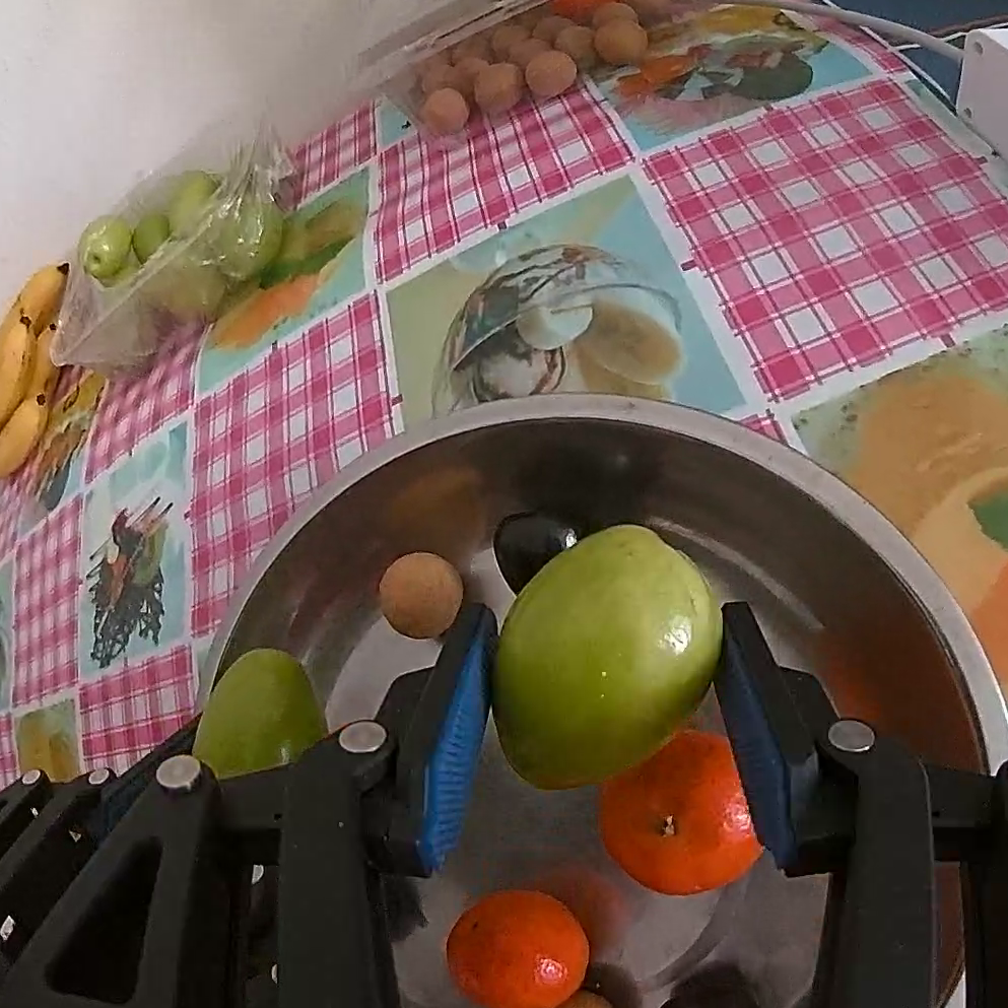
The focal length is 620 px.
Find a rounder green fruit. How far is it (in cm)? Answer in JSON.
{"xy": [609, 644], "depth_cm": 10.0}
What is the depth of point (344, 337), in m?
0.252
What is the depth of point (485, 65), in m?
0.266
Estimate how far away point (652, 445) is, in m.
0.158
